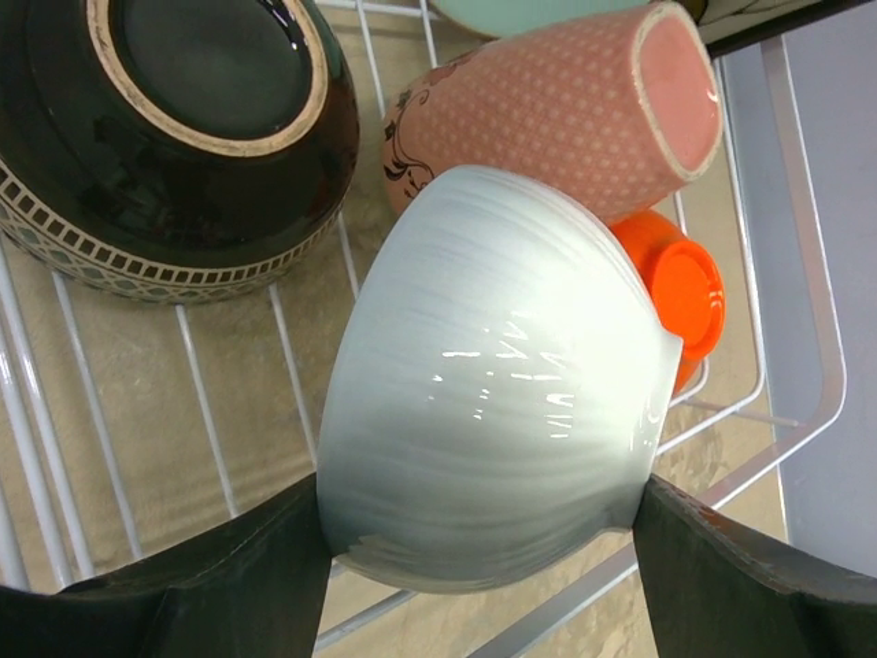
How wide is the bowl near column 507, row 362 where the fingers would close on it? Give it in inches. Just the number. 2.8
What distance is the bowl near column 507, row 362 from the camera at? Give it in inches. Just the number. 4.6
